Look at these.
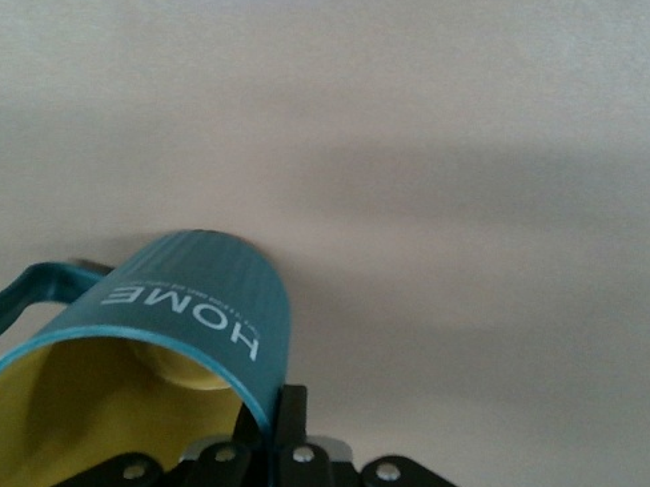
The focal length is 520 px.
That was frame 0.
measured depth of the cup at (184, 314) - 5.4 inches
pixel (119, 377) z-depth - 8.2 inches
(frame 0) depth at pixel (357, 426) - 9.4 inches
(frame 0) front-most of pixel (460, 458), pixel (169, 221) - pixel (169, 221)
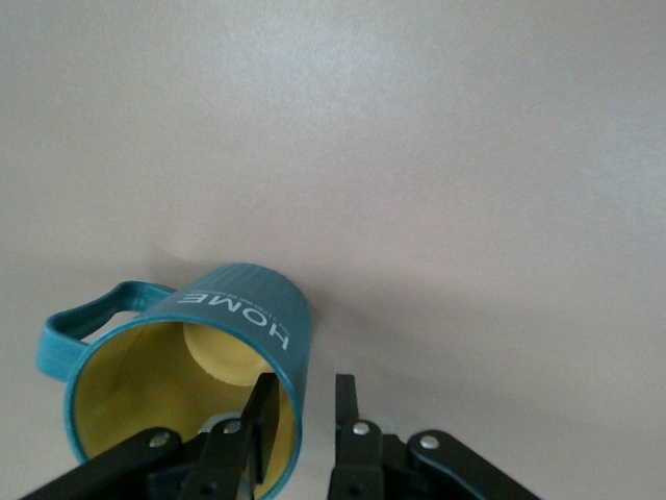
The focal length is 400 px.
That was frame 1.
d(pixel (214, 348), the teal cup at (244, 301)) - 3.1 inches
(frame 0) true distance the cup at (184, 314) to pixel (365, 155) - 3.9 inches
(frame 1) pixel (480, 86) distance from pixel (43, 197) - 9.5 inches
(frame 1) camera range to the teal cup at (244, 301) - 6.3 inches
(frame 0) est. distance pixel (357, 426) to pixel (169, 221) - 4.9 inches
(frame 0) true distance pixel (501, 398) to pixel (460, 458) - 1.4 inches
